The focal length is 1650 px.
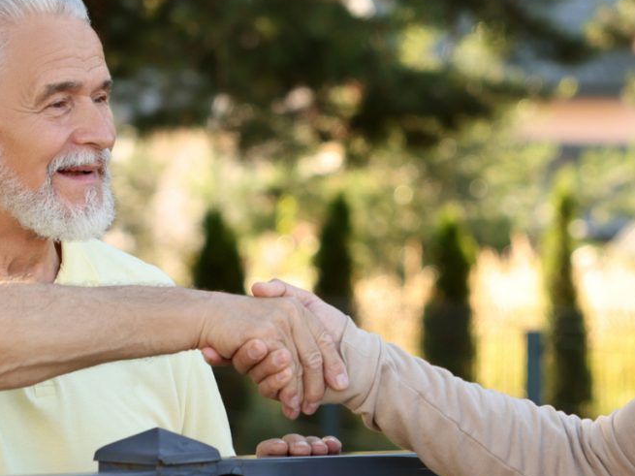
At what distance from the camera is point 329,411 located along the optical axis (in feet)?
30.3

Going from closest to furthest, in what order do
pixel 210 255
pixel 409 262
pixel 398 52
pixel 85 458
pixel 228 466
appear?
pixel 228 466 < pixel 85 458 < pixel 398 52 < pixel 210 255 < pixel 409 262

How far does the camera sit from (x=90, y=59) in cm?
244

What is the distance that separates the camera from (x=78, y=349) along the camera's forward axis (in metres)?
2.00

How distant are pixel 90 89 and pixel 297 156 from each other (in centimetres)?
852

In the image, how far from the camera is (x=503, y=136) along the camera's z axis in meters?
27.6

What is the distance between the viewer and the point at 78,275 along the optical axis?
2.46m

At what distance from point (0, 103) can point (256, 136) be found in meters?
7.19

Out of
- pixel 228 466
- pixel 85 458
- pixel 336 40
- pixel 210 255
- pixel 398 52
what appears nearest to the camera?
pixel 228 466

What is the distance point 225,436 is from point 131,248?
32.8m

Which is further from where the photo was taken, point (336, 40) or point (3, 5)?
point (336, 40)

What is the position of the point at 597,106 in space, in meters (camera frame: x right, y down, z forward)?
(6.81, -3.20, 40.17)

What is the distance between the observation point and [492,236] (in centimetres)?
2688

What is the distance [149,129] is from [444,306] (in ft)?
6.98

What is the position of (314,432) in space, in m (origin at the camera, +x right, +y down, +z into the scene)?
(-0.02, 1.29, 10.85)

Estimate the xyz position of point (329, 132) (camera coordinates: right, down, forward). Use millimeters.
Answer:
(72, -630, 9963)

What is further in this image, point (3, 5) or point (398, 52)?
point (398, 52)

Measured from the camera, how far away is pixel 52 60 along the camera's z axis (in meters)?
2.40

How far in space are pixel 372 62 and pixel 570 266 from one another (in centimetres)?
674

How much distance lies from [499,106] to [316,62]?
182 cm

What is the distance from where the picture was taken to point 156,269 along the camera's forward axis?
267 cm

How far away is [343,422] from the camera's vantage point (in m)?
10.5
